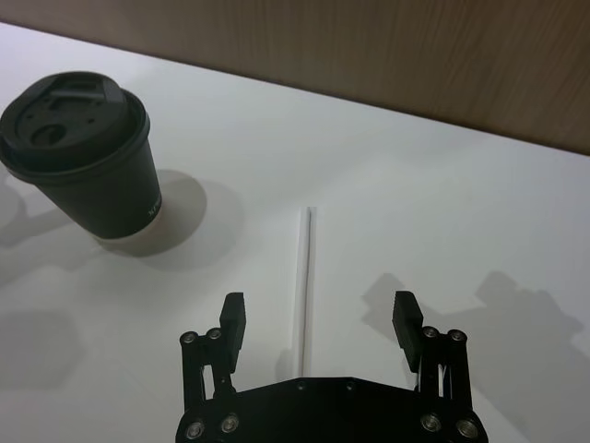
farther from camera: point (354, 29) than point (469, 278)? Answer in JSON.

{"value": true}

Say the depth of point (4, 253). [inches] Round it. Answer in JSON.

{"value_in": 11}

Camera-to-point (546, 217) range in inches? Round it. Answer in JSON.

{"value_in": 12}

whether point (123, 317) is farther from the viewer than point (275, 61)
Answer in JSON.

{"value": false}

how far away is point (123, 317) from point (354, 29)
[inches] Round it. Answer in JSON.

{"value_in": 13}

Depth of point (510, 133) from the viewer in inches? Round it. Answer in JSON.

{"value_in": 14}

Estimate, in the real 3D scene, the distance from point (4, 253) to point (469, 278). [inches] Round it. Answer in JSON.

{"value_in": 14}

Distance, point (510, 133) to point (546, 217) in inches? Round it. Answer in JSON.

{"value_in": 4}

